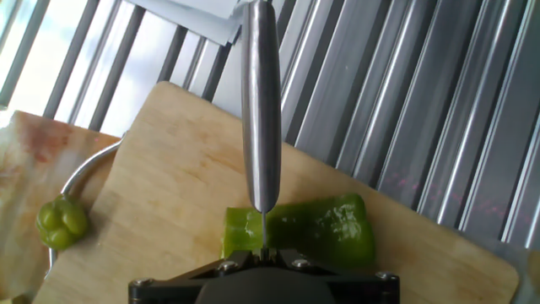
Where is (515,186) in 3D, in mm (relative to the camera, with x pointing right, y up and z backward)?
(209, -32, -329)

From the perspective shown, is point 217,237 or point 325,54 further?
point 325,54

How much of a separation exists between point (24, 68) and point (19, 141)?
0.061m

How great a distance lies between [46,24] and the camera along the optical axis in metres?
0.325

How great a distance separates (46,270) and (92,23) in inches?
8.21

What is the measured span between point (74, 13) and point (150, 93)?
10.2 cm

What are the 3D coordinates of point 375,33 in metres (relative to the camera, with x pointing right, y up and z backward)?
(0.090, 0.101, -0.334)

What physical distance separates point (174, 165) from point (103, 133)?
0.070 meters

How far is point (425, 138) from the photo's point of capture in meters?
0.329

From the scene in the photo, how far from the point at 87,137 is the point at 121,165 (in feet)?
0.145

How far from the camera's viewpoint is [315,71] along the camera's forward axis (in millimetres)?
330

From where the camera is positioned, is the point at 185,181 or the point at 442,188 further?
the point at 442,188

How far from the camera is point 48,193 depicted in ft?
1.033

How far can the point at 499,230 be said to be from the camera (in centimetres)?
32.6

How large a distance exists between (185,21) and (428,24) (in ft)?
0.692

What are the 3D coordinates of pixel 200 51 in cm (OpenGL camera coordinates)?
(-6.2, 8.3, -32.8)

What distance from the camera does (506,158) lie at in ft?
1.083

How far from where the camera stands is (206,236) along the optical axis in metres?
0.301

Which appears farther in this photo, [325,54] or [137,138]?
[325,54]

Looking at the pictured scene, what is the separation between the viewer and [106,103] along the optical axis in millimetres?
323

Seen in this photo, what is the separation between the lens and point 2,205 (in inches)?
12.32
